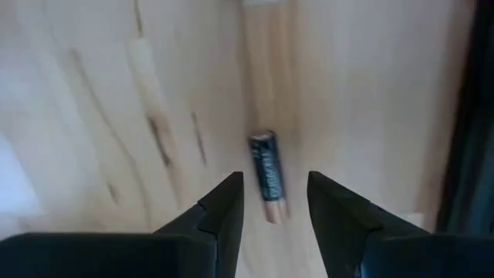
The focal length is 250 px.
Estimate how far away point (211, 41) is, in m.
0.109
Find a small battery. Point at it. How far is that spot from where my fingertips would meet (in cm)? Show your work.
Where the fingertips would meet: at (276, 185), depth ≈ 10.9 cm
Small battery: at (263, 143), depth ≈ 12.1 cm
Forward = object depth - fingertip depth = 12.1 - 10.9 = 1.2 cm
Right of the fingertips ≈ -0.5 cm
Down from the fingertips ≈ -1.8 cm
Straight-line distance = √(forward² + right² + down²) = √(1.2² + (-0.5)² + (-1.8)²) = 2.2 cm
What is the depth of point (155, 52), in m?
0.111
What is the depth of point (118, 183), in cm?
13.6
